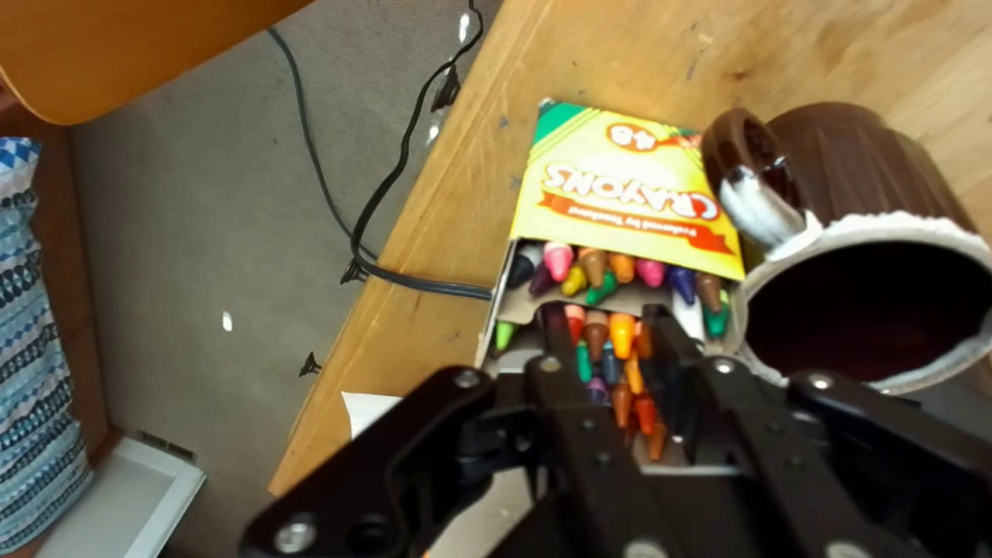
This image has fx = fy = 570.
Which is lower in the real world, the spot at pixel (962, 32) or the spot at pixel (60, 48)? The spot at pixel (962, 32).
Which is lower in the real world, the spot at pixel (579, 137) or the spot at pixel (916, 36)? The spot at pixel (916, 36).
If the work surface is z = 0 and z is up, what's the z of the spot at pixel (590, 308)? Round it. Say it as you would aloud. Ten centimetres.
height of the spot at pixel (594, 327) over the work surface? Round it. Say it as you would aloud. Eleven centimetres.
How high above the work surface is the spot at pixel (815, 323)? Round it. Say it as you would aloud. Seven centimetres.
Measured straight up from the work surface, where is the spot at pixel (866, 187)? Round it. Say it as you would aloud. Seven centimetres.
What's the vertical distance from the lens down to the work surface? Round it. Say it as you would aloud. Twenty-two centimetres.
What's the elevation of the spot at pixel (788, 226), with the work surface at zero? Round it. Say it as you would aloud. Eight centimetres.
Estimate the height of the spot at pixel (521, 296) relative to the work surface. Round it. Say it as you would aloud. Ten centimetres.
